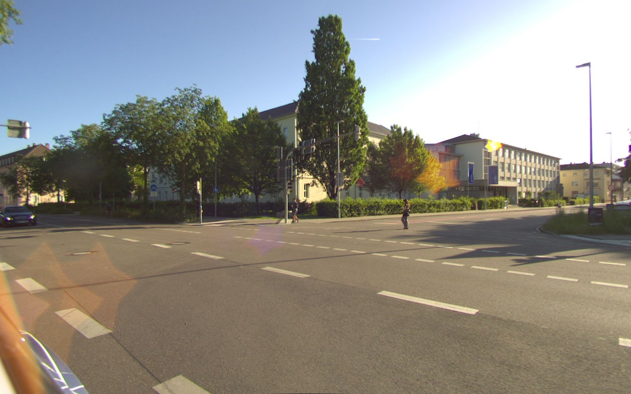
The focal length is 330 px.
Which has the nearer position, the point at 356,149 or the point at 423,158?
the point at 356,149

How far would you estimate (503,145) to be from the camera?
7415 centimetres

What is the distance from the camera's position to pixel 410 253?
31.7 feet

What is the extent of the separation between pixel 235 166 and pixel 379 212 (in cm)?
1527

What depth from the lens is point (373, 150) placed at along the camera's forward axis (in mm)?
41250

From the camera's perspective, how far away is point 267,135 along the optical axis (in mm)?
33431

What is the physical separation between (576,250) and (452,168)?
63187mm

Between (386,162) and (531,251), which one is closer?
(531,251)

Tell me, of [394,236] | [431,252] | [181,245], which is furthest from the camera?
[394,236]

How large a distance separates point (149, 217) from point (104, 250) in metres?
19.5

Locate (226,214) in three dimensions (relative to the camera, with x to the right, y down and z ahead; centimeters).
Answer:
(-803, 174, 3133)

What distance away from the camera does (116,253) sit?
9.88 metres

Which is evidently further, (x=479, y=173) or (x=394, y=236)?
(x=479, y=173)

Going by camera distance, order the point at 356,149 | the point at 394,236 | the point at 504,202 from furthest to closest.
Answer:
the point at 504,202, the point at 356,149, the point at 394,236

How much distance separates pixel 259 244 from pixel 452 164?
66732 mm

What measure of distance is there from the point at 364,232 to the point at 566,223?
1105 centimetres

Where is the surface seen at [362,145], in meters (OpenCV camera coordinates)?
(5.34, -5.03, 33.80)

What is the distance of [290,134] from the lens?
46.2 meters

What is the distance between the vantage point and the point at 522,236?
52.4ft

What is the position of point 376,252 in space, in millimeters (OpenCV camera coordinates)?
(1994, 1663, 9913)

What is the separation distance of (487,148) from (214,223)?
64700 mm

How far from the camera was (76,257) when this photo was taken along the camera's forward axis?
913 centimetres

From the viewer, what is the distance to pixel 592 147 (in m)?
17.1
